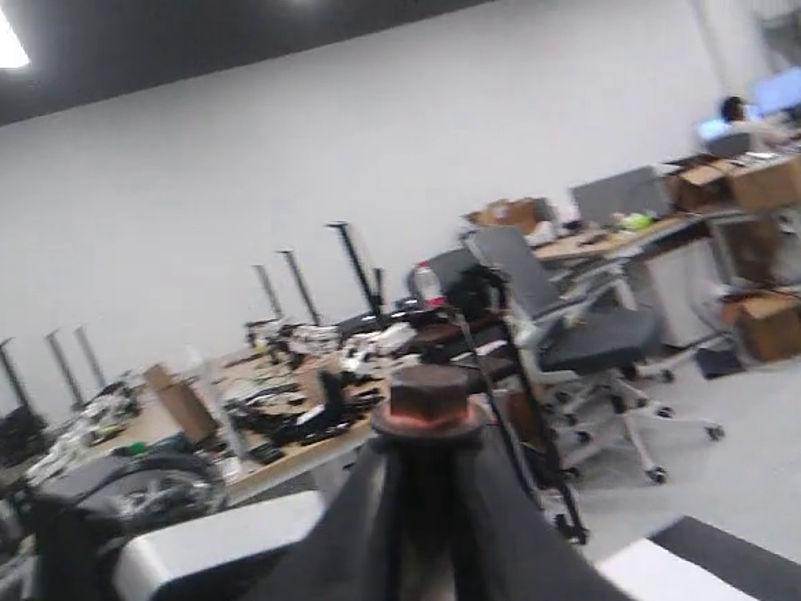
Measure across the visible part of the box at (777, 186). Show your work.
Real size ~ 21.9 cm
Edge pixels: (774, 159), (781, 207)
Size in the image = sqrt((781 - 774)**2 + (207 - 159)**2) = 49 px
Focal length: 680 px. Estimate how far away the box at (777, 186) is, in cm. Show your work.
Depth = focal length * real size / size in the image = 680 * 21.9 / 49 = 303.9 cm
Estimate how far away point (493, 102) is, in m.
5.11
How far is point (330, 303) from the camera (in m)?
4.83
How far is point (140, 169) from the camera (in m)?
4.46
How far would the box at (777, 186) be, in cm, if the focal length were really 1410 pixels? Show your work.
Depth = focal length * real size / size in the image = 1410 * 21.9 / 49 = 630.2 cm
